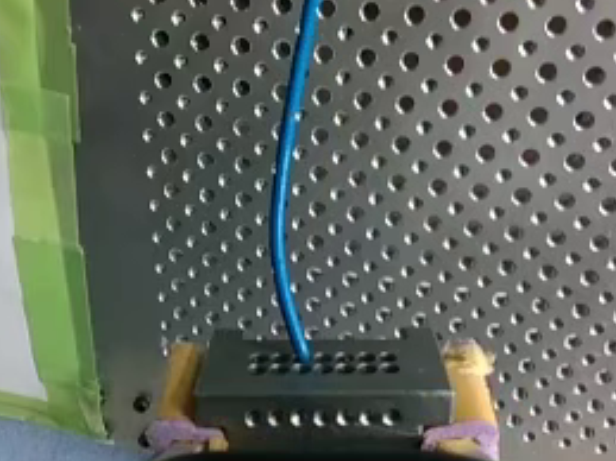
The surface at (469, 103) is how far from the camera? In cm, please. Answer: 31.9cm
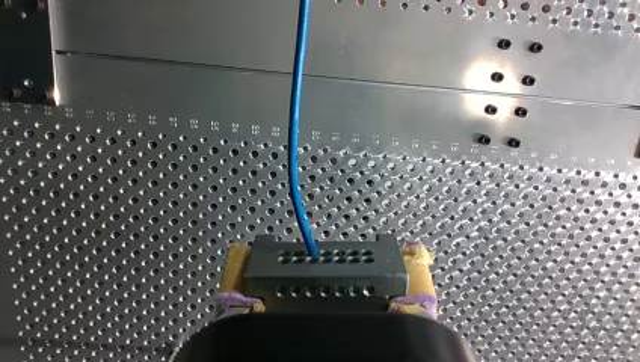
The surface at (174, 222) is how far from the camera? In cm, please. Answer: 48.4cm
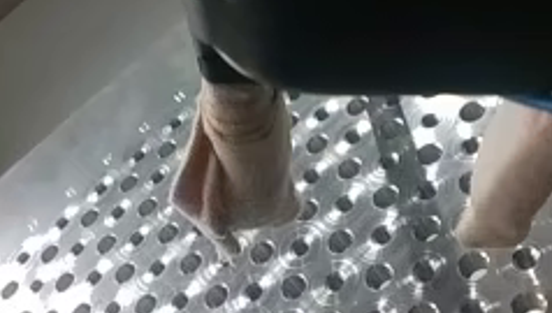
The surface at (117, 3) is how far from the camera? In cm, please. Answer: 197.9cm
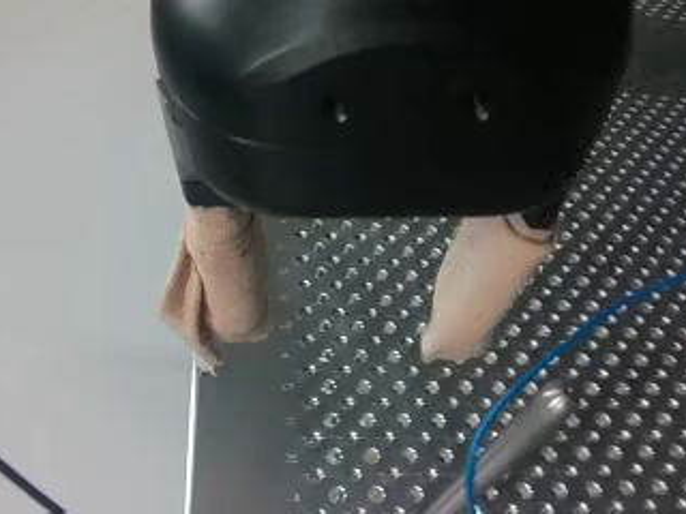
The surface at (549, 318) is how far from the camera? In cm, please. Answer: 42.6cm
